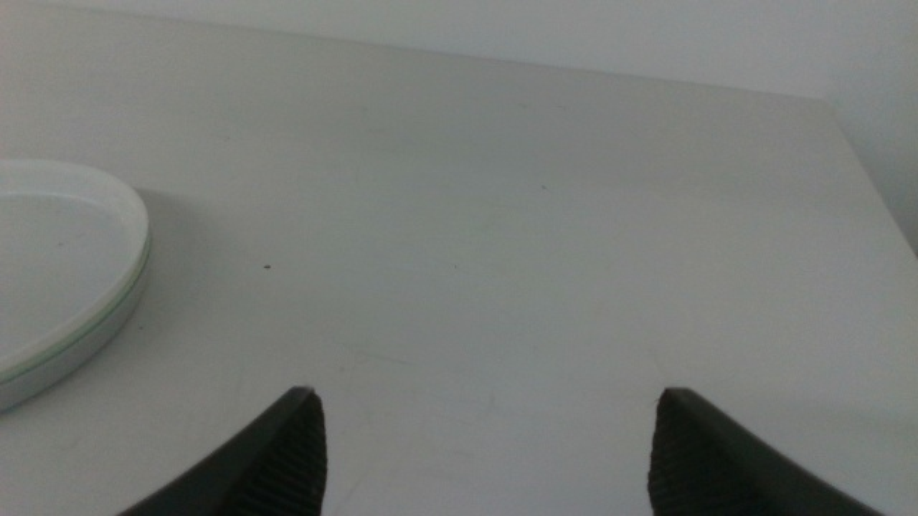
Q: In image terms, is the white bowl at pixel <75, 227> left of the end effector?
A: Yep.
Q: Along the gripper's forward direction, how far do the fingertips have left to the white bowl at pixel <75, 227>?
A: 24.1 cm.
